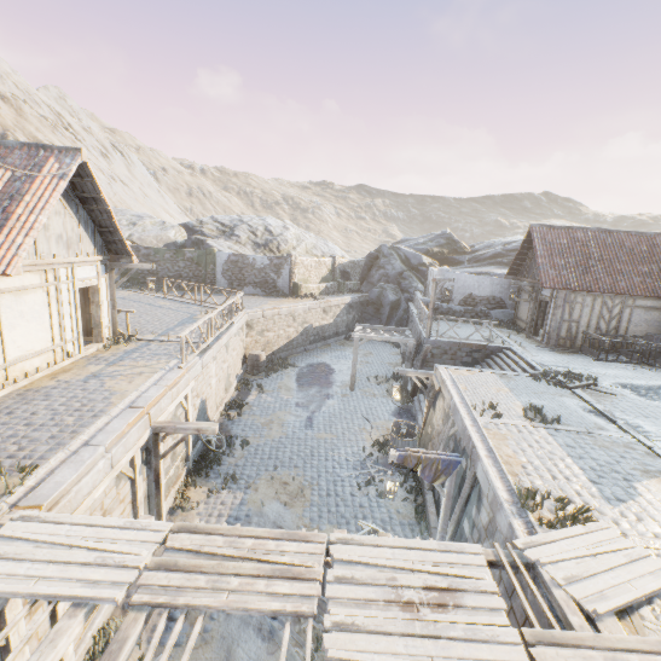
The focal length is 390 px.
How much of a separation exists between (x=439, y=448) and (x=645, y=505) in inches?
229

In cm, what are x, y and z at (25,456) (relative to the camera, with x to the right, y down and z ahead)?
(-544, 226, 710)

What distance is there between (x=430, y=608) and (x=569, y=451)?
6045 millimetres

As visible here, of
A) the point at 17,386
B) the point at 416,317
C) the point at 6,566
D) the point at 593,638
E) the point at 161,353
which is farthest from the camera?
the point at 416,317

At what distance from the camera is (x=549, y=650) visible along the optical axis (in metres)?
3.75

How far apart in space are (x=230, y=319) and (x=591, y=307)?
17.4 meters

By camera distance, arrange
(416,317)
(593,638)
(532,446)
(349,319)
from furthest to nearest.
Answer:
1. (349,319)
2. (416,317)
3. (532,446)
4. (593,638)

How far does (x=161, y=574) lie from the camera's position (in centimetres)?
444

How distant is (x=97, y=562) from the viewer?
455 cm

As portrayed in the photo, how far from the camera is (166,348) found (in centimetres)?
1429

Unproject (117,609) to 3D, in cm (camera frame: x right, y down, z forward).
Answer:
(-423, 558, 774)

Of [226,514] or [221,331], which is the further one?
[221,331]

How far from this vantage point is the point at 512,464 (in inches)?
304

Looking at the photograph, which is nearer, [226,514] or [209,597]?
[209,597]

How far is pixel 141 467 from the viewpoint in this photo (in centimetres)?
904

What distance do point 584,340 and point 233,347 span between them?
1717 cm

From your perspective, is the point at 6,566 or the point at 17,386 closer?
the point at 6,566

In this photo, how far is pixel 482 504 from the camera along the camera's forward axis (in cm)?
770

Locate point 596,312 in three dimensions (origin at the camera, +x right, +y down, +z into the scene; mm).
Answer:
(12784, -853, 18053)

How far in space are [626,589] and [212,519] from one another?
30.1ft

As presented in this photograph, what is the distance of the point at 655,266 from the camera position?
18.4 m

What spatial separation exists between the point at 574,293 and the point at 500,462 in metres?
14.0

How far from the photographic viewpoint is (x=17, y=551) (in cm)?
466
